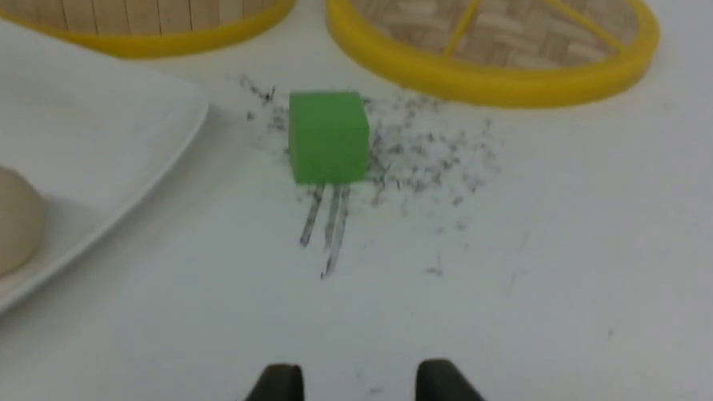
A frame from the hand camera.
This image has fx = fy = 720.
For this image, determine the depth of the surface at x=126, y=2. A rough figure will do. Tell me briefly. It's roughly 41 cm from the lens.
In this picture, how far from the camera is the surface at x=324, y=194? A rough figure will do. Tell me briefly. 35 cm from the camera.
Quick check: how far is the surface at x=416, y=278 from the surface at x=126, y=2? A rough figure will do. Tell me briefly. Approximately 24 cm.
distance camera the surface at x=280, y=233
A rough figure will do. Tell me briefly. About 32 cm.
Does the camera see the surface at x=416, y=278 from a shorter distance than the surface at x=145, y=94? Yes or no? Yes
